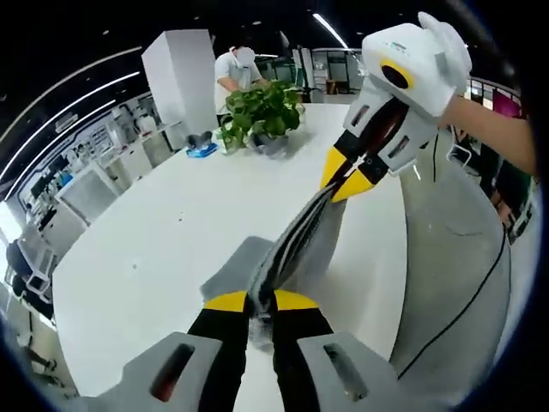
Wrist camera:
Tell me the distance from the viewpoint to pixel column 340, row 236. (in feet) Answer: 1.2 ft.
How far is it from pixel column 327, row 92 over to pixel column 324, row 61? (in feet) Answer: 4.3 ft.
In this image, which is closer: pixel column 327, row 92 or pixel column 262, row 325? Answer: Pixel column 262, row 325.
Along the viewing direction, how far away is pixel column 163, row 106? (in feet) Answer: 9.2 ft.
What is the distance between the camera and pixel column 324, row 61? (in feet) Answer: 16.0 ft.
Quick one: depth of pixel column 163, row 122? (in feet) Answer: 10.1 ft.
